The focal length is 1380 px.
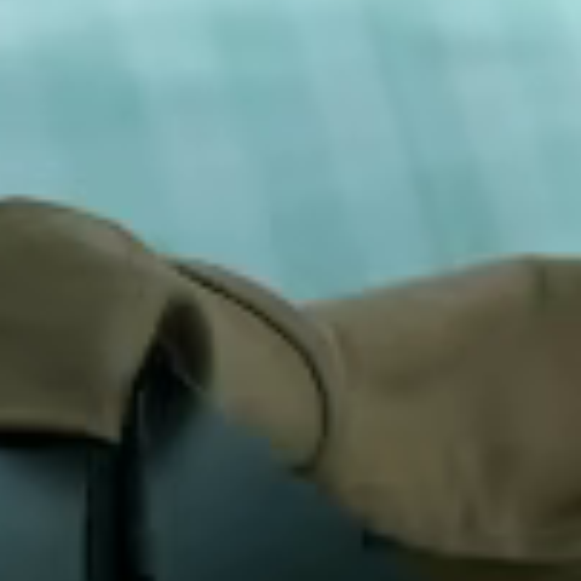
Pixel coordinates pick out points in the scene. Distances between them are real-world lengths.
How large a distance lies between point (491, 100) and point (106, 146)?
0.636 ft

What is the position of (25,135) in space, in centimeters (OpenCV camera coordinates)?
(-8.9, -5.2, 45.8)

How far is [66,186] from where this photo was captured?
18.28 inches

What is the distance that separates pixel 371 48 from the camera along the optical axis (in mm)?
560

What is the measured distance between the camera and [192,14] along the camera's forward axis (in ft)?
1.676

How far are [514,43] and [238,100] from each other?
15.4cm

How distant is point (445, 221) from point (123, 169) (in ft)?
0.495

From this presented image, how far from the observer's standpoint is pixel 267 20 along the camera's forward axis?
53.1cm

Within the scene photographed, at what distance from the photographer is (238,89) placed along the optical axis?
0.516 m

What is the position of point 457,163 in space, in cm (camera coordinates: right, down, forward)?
(6.8, -5.3, 57.9)

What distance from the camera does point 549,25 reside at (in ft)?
2.050

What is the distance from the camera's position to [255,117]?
20.38 inches

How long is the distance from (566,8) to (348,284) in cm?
19.1

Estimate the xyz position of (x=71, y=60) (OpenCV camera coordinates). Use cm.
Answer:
(-7.5, -8.0, 47.1)

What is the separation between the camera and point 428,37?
1.889 feet

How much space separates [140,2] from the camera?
496 millimetres

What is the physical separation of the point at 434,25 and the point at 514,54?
49 millimetres
